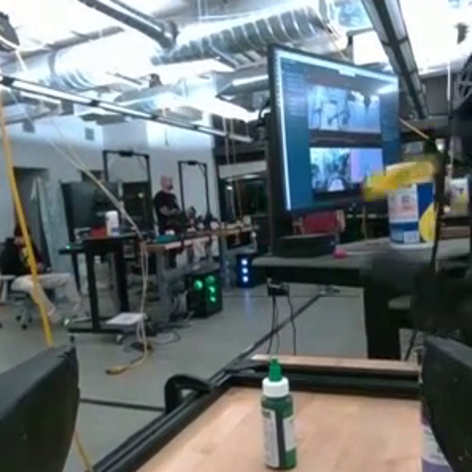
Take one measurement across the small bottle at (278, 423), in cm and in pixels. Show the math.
Actual size ≈ 11.9 cm
Opposite edges: (274, 358), (281, 469)
Apparent size = √((281 - 274)² + (469 - 358)²) = 111 px
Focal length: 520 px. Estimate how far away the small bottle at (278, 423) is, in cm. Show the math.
Depth = focal length × actual size / apparent size = 520 × 11.9 / 111 = 55.7 cm
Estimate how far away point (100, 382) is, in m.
3.392
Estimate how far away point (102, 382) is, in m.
3.390
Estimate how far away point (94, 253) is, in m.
4.545
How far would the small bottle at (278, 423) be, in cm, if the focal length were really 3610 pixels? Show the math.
Depth = focal length × actual size / apparent size = 3610 × 11.9 / 111 = 387.0 cm
